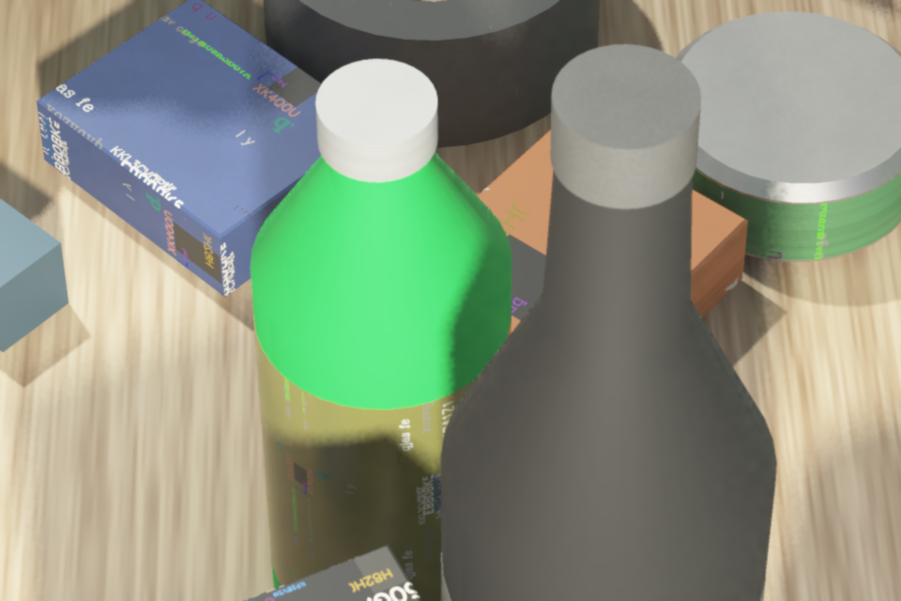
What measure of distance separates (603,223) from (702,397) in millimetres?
61

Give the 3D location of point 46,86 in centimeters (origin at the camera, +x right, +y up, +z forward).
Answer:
(-13.3, 7.0, 110.0)

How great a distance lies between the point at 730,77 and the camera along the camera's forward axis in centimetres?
105.1

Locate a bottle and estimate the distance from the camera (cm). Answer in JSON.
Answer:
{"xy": [371, 328], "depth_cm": 84.0}

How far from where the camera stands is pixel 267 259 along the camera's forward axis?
33.66 inches

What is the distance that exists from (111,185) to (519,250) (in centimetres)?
13.5

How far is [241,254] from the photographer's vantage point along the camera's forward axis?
1.030m

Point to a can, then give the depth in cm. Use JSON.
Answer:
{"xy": [800, 132], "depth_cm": 103.5}

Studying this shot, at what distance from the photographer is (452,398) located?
2.827 feet

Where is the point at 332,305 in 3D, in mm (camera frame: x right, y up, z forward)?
(-30, -1, 840)

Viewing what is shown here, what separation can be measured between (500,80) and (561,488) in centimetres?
36.2

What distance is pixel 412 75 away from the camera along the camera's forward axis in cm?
82.8

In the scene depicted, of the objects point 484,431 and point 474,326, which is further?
point 474,326

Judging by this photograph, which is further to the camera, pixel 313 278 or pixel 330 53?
pixel 330 53

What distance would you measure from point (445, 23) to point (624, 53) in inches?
14.83

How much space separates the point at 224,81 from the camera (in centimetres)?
106.1

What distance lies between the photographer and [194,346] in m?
1.024

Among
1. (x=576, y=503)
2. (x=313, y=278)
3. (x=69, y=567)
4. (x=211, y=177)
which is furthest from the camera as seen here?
(x=211, y=177)

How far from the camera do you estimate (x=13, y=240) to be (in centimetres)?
101.6
